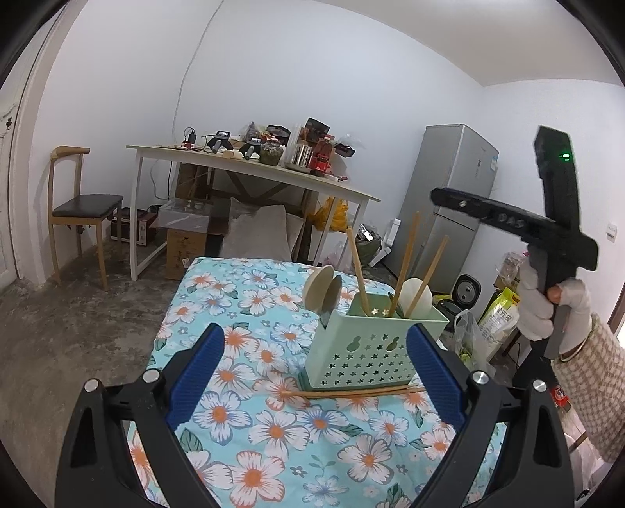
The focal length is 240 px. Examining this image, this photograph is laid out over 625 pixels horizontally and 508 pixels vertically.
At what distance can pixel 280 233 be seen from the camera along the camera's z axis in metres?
1.553

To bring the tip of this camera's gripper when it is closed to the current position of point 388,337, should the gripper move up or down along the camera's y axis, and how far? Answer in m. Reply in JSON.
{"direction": "down", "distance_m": 0.056}

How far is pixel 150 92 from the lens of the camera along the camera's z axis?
1.179 m

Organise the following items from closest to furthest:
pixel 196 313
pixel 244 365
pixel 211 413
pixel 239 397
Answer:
pixel 211 413 < pixel 239 397 < pixel 244 365 < pixel 196 313

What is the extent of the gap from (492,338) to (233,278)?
1568mm

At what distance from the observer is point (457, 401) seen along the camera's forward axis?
0.061 m

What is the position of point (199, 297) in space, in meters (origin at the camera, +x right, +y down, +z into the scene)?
(-0.206, 0.062, 0.401)

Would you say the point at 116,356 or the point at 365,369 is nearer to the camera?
the point at 365,369

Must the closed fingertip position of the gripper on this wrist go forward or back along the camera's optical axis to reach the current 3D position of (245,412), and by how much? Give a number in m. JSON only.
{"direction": "forward", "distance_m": 0.097}

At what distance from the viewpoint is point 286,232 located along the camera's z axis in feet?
5.158

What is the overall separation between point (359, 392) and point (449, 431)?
0.547 feet

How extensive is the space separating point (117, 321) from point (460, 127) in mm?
2637

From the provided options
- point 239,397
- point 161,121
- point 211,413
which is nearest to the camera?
point 211,413

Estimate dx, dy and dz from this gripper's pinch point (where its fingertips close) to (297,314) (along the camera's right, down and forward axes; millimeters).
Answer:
(-28, 59, 298)

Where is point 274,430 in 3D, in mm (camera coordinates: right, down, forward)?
(-42, 184, 217)

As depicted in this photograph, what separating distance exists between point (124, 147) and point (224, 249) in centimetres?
114.4

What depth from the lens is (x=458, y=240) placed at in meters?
1.930

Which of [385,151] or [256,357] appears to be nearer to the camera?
[256,357]

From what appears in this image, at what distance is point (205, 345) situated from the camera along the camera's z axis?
89 mm

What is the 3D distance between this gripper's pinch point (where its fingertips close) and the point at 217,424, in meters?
0.185

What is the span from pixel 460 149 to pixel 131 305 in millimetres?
2488

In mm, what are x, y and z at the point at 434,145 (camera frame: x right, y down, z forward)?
(1153, -1114, 1867)

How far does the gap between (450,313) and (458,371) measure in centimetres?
179.1

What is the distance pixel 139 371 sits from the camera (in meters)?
0.633

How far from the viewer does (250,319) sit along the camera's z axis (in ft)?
1.232

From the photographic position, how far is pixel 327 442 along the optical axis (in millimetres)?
218

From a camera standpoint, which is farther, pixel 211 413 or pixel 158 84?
pixel 158 84
